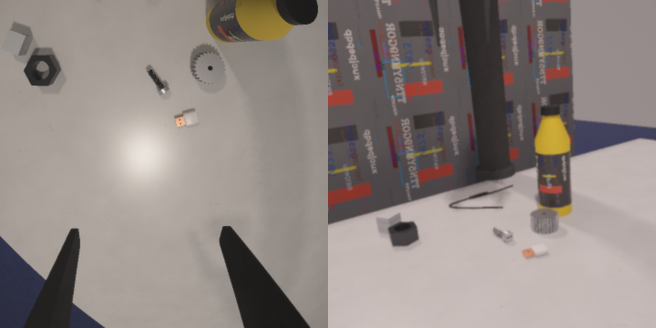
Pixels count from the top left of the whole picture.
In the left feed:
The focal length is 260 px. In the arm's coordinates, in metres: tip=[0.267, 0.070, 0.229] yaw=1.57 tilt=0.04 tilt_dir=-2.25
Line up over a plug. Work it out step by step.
Plug: pixel (187, 118)
Where the gripper would land: (138, 103)
Error right in the image ≈ 0.064 m
Error up in the image ≈ -0.018 m
Image right, in the arm's axes = (cos(yaw), sin(yaw)) = (cos(1.57), sin(1.57)) = (0.001, 1.000)
Image up, in the arm's axes = (-sin(yaw), cos(yaw)) = (-1.000, 0.001)
Move = error right × image right + error up × image up = 0.064 × (0.001, 1.000) + (-0.018) × (-1.000, 0.001) = (0.018, 0.064) m
Goal = tip + move = (0.267, 0.070) + (0.018, 0.064) = (0.285, 0.134) m
Length of the move = √(0.018² + 0.064²) = 0.066 m
Already lined up (within 0.02 m)? 0.066 ≥ 0.02, so no
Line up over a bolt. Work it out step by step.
Bolt: pixel (157, 82)
Where the gripper would land: (138, 103)
Error right in the image ≈ 0.024 m
Error up in the image ≈ 0.028 m
Image right, in the arm's axes = (cos(yaw), sin(yaw)) = (cos(1.57), sin(1.57)) = (0.001, 1.000)
Image up, in the arm's axes = (-sin(yaw), cos(yaw)) = (-1.000, 0.001)
Move = error right × image right + error up × image up = 0.024 × (0.001, 1.000) + 0.028 × (-1.000, 0.001) = (-0.028, 0.024) m
Goal = tip + move = (0.267, 0.070) + (-0.028, 0.024) = (0.239, 0.094) m
Length of the move = √((-0.028)² + 0.024²) = 0.037 m
Already lined up (within 0.02 m)? 0.037 ≥ 0.02, so no
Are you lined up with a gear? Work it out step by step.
Gear: pixel (202, 67)
Where the gripper would land: (138, 103)
Error right in the image ≈ 0.075 m
Error up in the image ≈ 0.050 m
Image right, in the arm's axes = (cos(yaw), sin(yaw)) = (cos(1.57), sin(1.57)) = (0.001, 1.000)
Image up, in the arm's axes = (-sin(yaw), cos(yaw)) = (-1.000, 0.001)
Move = error right × image right + error up × image up = 0.075 × (0.001, 1.000) + 0.050 × (-1.000, 0.001) = (-0.050, 0.075) m
Goal = tip + move = (0.267, 0.070) + (-0.050, 0.075) = (0.217, 0.145) m
Length of the move = √((-0.050)² + 0.075²) = 0.090 m
Lined up (within 0.02 m)? 0.090 ≥ 0.02, so no
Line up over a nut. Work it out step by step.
Nut: pixel (33, 69)
Where the gripper would land: (138, 103)
Error right in the image ≈ -0.132 m
Error up in the image ≈ 0.047 m
Image right, in the arm's axes = (cos(yaw), sin(yaw)) = (cos(1.57), sin(1.57)) = (0.001, 1.000)
Image up, in the arm's axes = (-sin(yaw), cos(yaw)) = (-1.000, 0.001)
Move = error right × image right + error up × image up = -0.132 × (0.001, 1.000) + 0.047 × (-1.000, 0.001) = (-0.047, -0.132) m
Goal = tip + move = (0.267, 0.070) + (-0.047, -0.132) = (0.220, -0.062) m
Length of the move = √((-0.047)² + (-0.132)²) = 0.140 m
Already lined up (within 0.02 m)? 0.140 ≥ 0.02, so no
